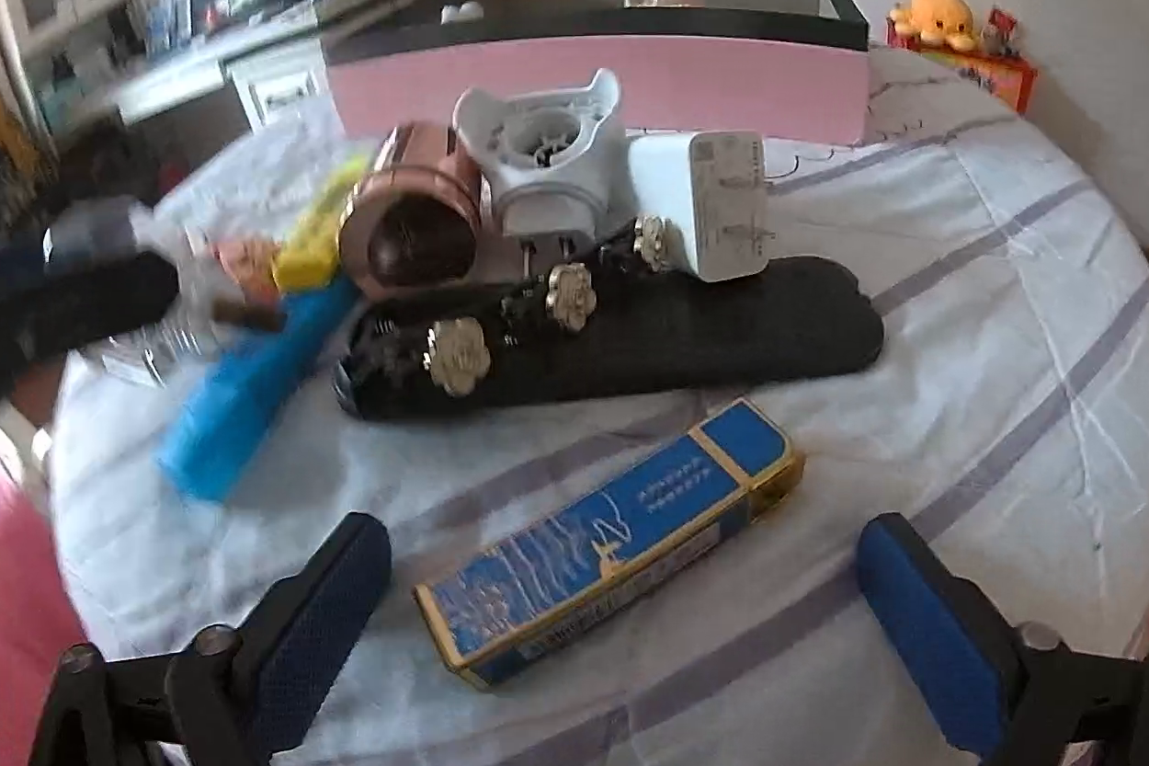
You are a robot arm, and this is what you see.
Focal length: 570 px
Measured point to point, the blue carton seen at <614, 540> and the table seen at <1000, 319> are 0.13 meters apart.
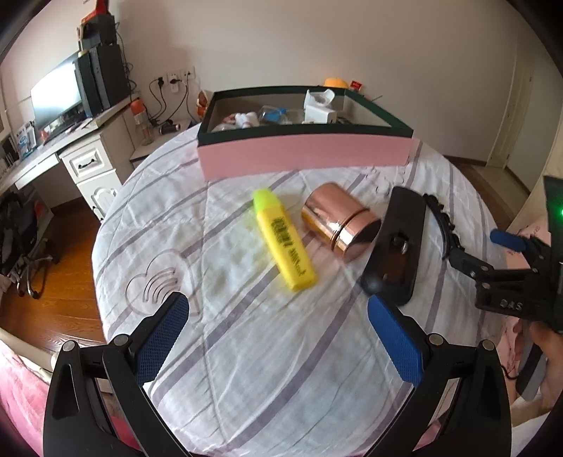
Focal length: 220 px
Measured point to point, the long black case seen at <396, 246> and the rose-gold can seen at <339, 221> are 0.06 meters apart.
